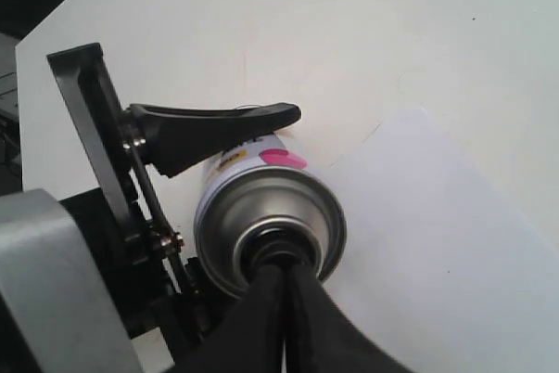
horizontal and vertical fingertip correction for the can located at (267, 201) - 1 cm left, 1 cm up
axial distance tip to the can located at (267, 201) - 6 cm
